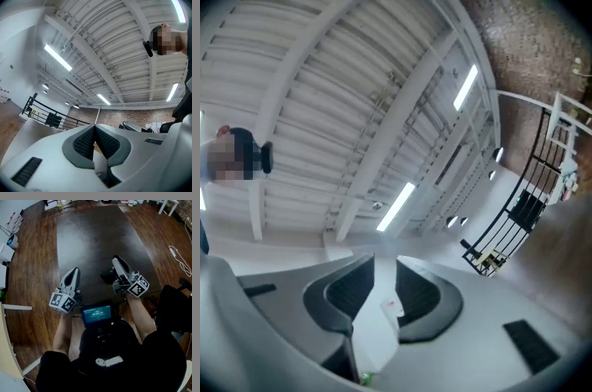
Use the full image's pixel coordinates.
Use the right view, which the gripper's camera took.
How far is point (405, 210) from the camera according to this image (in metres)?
3.434

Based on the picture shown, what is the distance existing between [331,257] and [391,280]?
1.468m

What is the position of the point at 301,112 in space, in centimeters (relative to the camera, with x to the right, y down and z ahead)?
(-118.9, -108.7, 97.8)

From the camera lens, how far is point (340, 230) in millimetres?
2053

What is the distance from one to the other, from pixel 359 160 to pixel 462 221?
5.955 metres

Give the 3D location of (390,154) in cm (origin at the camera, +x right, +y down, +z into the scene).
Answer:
(-10.3, -80.7, 213.5)

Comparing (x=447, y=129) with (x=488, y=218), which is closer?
(x=447, y=129)

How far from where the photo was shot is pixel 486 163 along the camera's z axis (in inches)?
221.78

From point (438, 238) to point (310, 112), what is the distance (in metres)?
6.403

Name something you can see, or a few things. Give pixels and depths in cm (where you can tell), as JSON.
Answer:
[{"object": "white ribbed ceiling", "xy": [331, 99], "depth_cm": 110.5}, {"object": "black railing", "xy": [522, 206]}]

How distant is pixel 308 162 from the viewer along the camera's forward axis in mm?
1393

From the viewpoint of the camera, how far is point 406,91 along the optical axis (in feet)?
4.676

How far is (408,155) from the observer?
2415mm

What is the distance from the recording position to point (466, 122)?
2.548 m

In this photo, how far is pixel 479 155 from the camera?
3.998 meters

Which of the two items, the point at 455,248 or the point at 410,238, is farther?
the point at 455,248

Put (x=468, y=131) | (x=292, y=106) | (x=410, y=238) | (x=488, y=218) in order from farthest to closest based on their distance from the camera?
(x=488, y=218) > (x=410, y=238) > (x=468, y=131) > (x=292, y=106)

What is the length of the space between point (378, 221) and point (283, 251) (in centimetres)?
237.7
